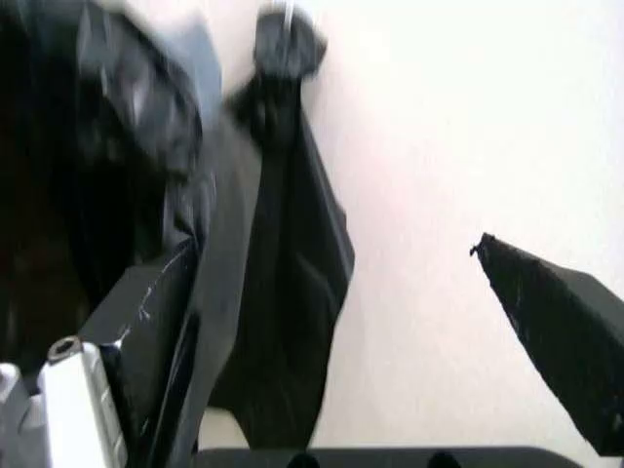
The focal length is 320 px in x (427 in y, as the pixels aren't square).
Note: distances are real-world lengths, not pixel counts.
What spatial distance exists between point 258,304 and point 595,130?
0.42 m

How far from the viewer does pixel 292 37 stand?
31.4 cm

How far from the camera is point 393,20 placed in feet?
1.16

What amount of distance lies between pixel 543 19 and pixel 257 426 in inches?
19.58

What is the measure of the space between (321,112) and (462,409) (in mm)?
353

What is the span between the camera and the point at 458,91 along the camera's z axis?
1.187 feet

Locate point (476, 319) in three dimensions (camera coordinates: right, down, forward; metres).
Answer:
(0.216, 0.080, 0.406)

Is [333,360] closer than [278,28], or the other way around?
[278,28]

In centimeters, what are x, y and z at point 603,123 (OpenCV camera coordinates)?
(33.3, -9.6, 35.4)

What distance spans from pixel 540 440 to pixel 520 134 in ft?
1.01

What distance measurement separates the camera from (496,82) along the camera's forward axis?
0.36 metres

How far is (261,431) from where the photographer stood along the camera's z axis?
0.42m

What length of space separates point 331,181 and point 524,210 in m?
0.23

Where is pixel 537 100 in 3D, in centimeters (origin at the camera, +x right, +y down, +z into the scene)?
(26.0, -11.6, 35.6)

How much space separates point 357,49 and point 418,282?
22.6 cm

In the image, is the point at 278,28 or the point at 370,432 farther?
the point at 370,432

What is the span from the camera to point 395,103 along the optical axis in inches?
14.57

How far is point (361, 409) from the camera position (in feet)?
1.45

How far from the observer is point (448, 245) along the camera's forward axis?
1.291 ft

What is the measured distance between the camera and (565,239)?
0.38 metres
